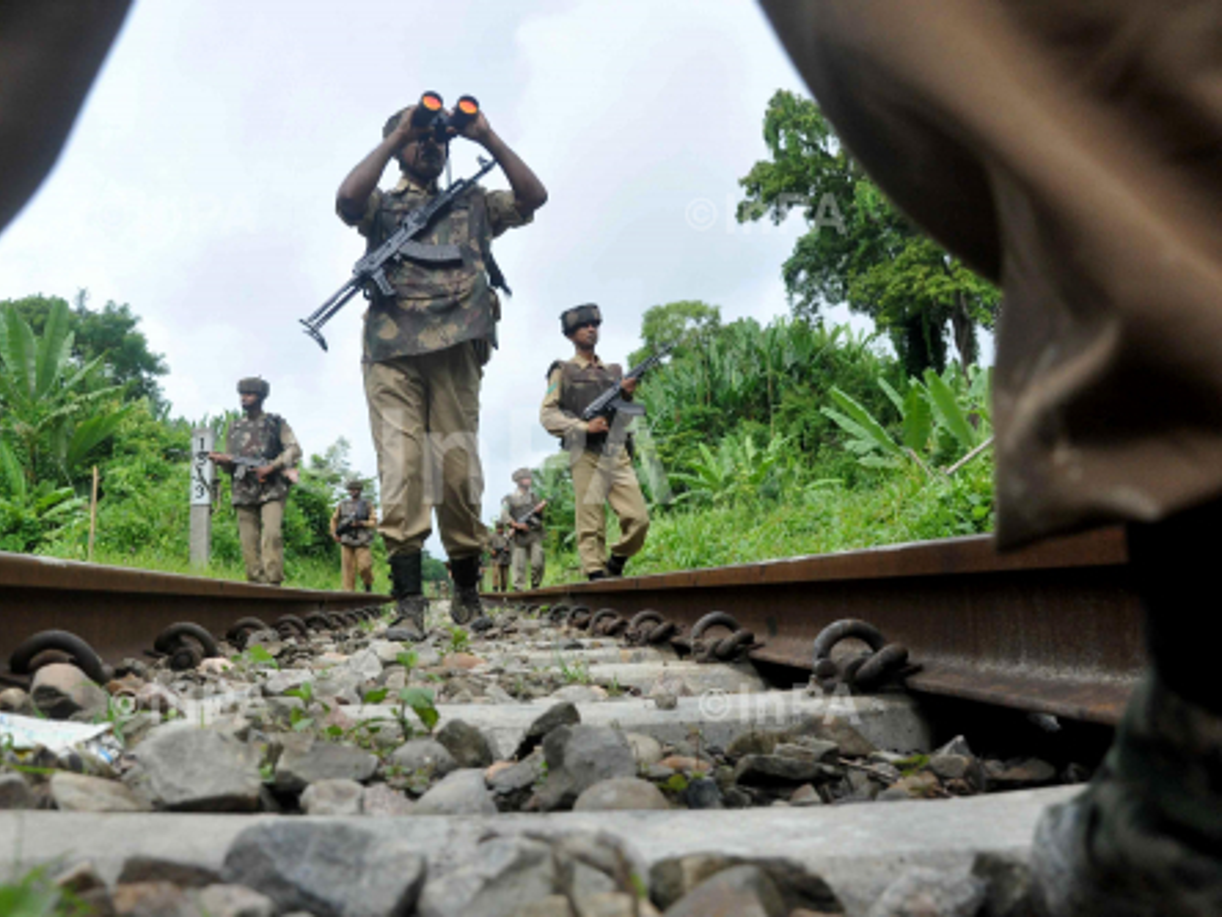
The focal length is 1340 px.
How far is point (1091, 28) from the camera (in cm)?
171.7
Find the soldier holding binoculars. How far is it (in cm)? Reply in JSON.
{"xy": [430, 342], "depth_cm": 406.6}
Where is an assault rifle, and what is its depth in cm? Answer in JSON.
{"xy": [397, 254], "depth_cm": 423.5}
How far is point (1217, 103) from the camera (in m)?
1.70
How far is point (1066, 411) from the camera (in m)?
1.71
